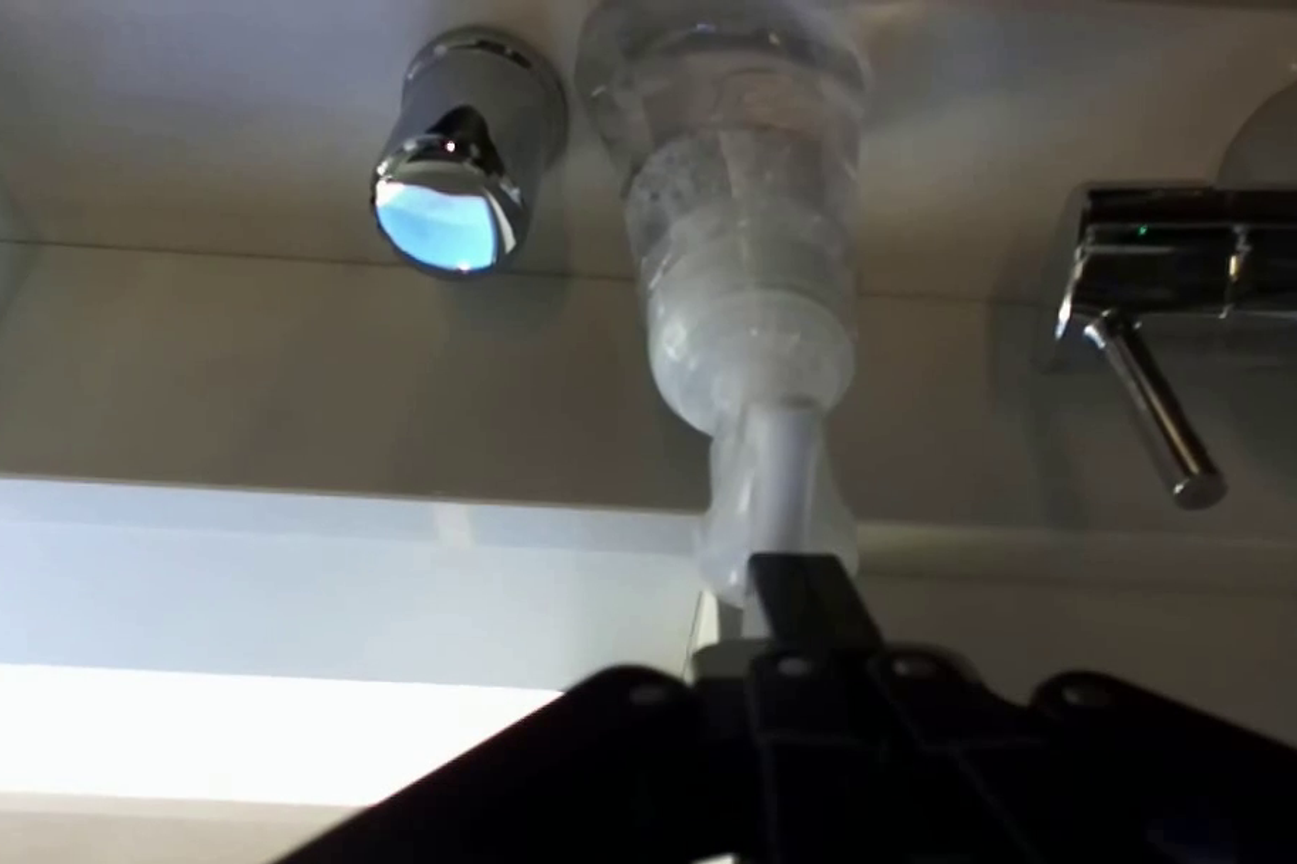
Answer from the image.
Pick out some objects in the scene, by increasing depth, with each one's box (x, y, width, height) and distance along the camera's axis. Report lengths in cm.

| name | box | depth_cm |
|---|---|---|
| dish soap bottle | [575, 0, 293, 604] | 24.2 |
| chrome knob | [372, 28, 195, 249] | 25.6 |

